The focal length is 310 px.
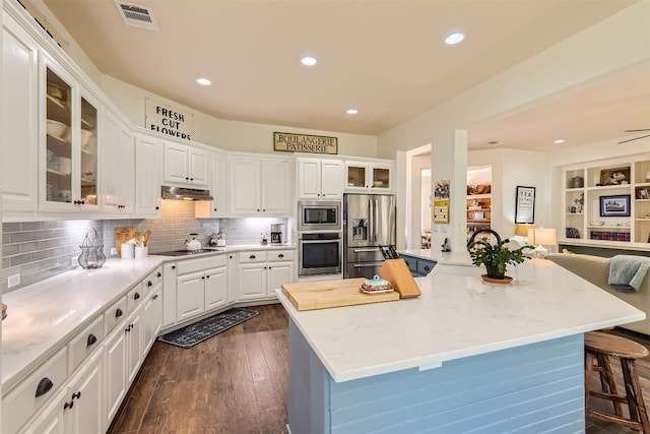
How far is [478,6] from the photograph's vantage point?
2189mm

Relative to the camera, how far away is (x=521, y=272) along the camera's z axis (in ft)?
7.71

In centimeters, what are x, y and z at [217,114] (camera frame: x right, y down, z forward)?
(-153, -146, 448)

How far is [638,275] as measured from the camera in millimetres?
3236

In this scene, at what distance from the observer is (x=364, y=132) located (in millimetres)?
5430

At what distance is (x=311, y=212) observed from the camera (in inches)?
182

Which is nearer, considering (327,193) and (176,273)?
(176,273)

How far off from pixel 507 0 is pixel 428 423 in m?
2.58

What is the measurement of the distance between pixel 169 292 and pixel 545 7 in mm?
4103

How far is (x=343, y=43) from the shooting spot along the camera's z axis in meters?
2.65

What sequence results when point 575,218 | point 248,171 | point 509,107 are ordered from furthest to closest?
point 575,218, point 248,171, point 509,107

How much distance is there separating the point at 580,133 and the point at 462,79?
126 inches

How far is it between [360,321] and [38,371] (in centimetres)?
126

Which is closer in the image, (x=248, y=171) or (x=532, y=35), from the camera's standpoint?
(x=532, y=35)

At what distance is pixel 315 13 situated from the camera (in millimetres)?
2279

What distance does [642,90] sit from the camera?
3.39 meters

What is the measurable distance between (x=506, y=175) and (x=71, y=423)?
6833mm

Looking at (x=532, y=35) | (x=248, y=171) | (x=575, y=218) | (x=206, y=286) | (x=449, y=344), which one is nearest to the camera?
(x=449, y=344)

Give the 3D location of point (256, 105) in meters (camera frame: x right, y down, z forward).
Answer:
(-0.89, -1.46, 4.09)

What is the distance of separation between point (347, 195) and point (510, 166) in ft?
11.8

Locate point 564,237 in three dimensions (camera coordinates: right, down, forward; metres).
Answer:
(4.85, 0.41, 6.37)

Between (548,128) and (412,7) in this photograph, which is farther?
(548,128)

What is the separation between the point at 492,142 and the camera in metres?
5.64
